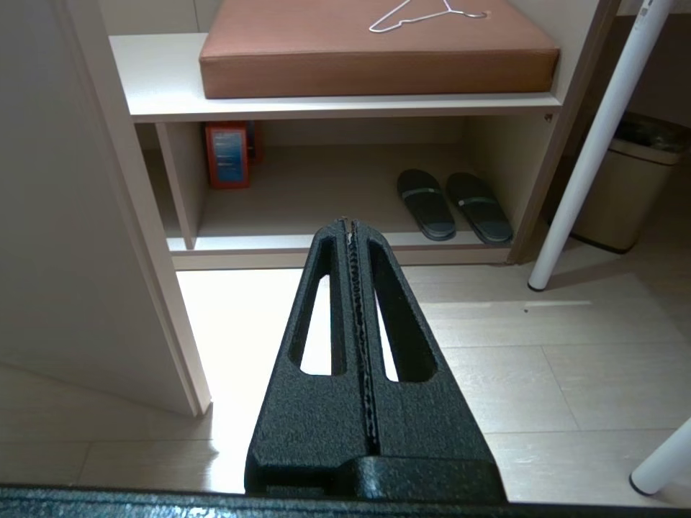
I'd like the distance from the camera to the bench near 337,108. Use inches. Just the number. 35.2
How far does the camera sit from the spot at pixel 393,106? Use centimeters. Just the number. 90.3
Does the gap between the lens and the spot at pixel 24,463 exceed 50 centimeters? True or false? true
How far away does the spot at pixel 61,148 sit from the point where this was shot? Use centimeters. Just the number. 47.8
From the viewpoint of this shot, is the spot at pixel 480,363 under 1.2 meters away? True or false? true
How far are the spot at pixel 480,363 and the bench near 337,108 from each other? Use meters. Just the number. 0.577
